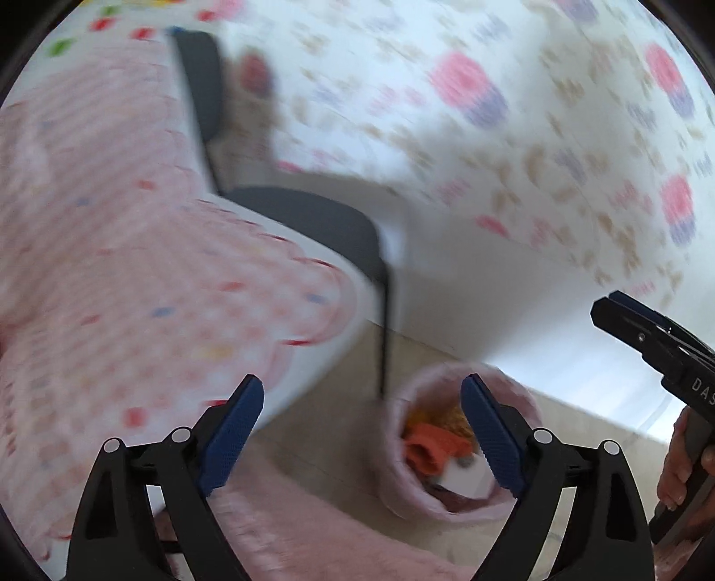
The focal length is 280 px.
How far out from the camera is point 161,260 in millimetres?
268

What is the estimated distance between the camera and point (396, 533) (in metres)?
0.427

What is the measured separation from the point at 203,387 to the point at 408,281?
0.577 m

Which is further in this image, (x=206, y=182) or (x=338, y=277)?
(x=206, y=182)

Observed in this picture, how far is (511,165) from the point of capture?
0.397 meters

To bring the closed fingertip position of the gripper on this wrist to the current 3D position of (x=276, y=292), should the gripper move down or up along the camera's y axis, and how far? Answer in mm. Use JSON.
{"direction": "up", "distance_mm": 45}

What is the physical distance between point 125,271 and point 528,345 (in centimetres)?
83.3

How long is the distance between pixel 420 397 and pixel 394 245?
0.362m

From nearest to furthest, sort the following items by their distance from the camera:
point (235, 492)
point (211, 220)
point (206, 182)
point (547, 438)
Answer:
point (547, 438)
point (235, 492)
point (211, 220)
point (206, 182)

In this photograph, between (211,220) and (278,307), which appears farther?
(211,220)

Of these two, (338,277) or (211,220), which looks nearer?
(338,277)

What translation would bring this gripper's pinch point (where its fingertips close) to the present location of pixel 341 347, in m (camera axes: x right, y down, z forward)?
(-0.016, 0.002, 0.107)

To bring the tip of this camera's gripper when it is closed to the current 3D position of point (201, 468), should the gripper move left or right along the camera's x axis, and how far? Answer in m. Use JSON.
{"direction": "left", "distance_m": 0.045}

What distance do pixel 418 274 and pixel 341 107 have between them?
1.391ft

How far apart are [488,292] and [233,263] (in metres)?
0.536

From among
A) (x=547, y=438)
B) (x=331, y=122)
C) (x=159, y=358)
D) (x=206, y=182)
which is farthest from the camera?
(x=331, y=122)

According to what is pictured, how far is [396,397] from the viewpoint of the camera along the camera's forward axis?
379 millimetres

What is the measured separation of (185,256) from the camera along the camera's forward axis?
0.898 feet

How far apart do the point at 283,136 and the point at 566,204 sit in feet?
2.098

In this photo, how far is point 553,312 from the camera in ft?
1.732

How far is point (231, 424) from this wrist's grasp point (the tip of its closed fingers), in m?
0.067

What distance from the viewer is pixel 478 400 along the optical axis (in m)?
0.094

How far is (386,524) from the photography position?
443 mm

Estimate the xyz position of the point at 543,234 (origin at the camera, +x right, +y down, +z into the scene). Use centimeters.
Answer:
(36.0, -13.8, 44.3)

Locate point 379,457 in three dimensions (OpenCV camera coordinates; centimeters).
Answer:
(2.6, 20.8, 33.3)

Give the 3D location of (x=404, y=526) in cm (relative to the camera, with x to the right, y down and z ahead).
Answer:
(9.4, 47.1, 43.8)

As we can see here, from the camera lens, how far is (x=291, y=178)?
0.638 metres
